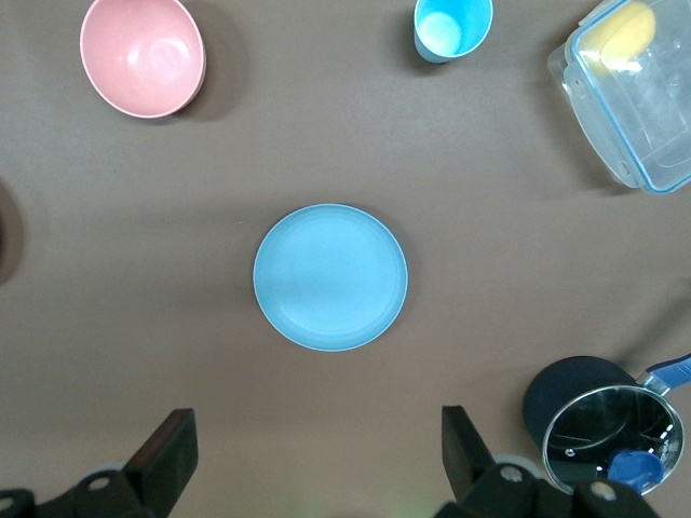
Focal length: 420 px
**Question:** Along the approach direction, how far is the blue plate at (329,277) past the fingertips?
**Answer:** 40.5 centimetres

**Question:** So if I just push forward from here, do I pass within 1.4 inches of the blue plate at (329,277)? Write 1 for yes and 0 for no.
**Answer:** 1

